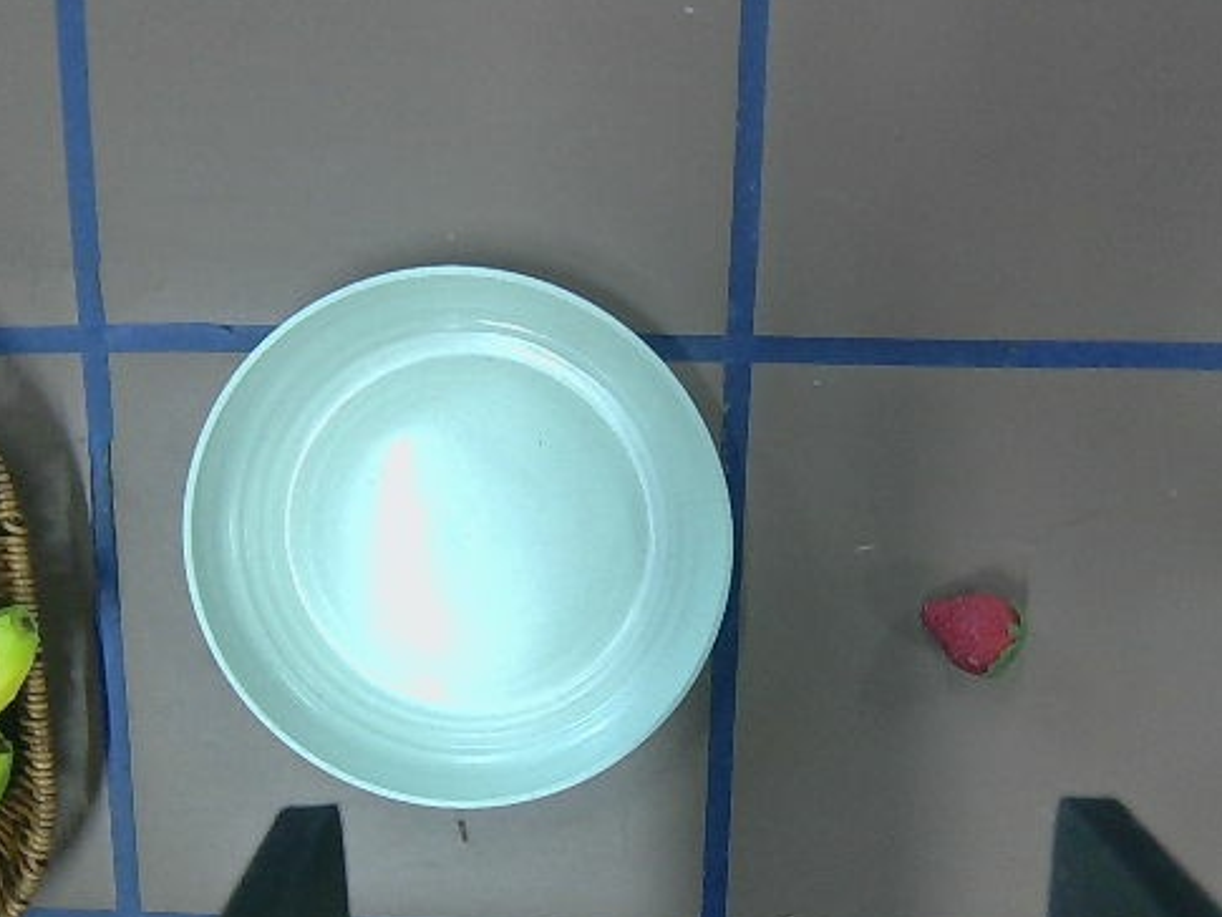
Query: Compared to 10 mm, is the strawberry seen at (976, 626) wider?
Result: Yes
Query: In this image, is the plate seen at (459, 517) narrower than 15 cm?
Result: No
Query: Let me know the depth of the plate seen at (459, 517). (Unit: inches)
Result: Close to 17.2 in.
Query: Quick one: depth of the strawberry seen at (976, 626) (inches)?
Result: It's about 16.7 in away.
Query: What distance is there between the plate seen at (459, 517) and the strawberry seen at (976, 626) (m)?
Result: Roughly 0.193 m.
